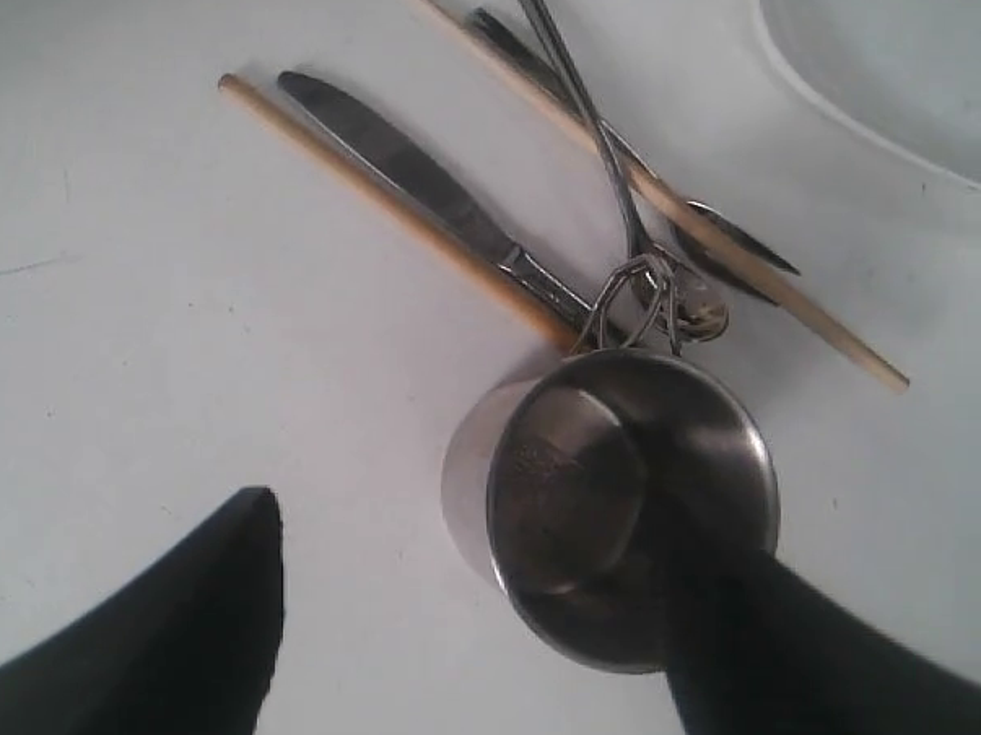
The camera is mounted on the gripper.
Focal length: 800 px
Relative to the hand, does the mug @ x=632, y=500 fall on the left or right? right
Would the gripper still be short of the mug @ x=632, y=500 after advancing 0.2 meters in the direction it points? no
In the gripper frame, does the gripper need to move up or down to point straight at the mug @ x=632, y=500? down
